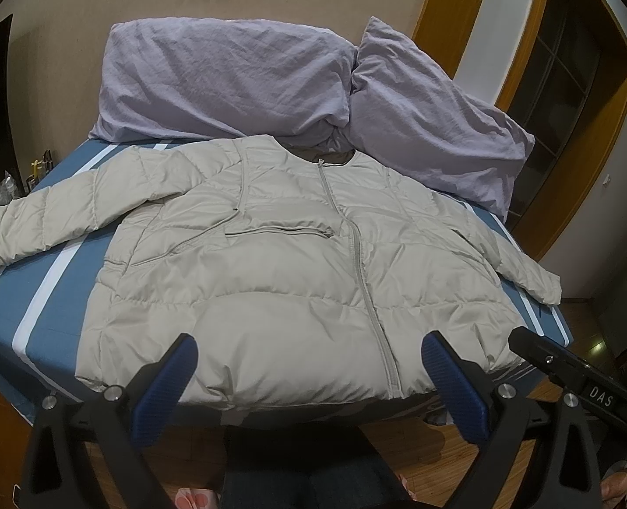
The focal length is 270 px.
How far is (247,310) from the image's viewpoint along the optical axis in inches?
7.98

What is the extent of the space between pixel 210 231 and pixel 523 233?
6.001ft

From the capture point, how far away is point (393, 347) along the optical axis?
0.237 m

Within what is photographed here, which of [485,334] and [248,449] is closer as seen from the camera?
[485,334]

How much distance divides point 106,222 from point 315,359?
311 millimetres

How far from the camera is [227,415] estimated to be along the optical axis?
0.610 ft

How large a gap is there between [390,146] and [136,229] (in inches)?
21.77

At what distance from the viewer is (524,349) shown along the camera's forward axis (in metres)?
0.115

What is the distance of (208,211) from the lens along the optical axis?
0.319m

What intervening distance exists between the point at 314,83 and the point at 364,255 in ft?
1.411

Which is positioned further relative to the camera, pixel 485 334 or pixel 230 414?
pixel 485 334

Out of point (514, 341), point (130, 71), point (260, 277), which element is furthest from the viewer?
point (130, 71)

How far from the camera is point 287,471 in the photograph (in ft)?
1.054

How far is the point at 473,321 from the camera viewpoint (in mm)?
289

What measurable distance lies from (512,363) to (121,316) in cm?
44.5

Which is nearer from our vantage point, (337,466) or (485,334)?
(485,334)

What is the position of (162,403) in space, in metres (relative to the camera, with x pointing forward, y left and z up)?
(0.068, 0.049, -0.048)

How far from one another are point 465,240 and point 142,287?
492mm

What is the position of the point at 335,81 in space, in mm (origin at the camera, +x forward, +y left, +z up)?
(535, -51, 406)

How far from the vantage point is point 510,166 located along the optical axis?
2.156ft

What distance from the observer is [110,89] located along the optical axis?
1.329ft

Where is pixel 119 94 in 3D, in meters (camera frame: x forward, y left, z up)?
(0.413, 0.441, 0.370)

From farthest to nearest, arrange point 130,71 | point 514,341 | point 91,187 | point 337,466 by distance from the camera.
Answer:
point 130,71 → point 337,466 → point 91,187 → point 514,341
